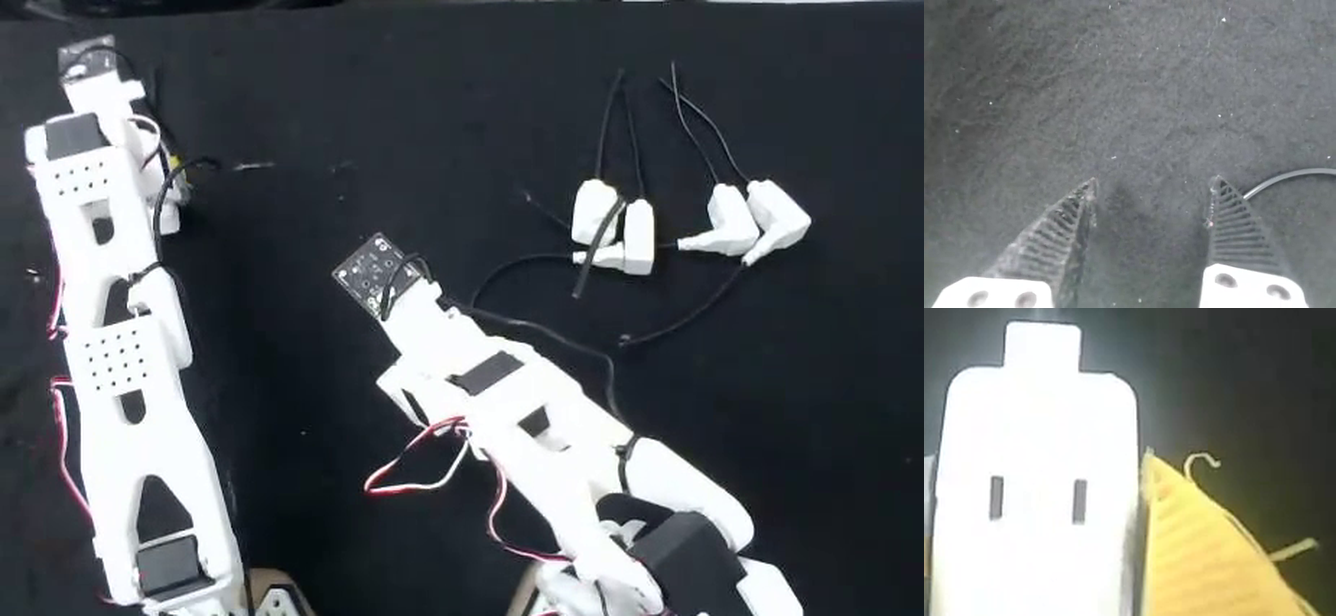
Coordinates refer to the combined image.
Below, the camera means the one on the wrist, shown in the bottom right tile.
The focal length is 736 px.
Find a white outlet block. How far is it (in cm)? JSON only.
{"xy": [1038, 545], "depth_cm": 11.9}
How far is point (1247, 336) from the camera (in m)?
0.14
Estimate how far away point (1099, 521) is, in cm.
12.0
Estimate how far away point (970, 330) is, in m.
0.15
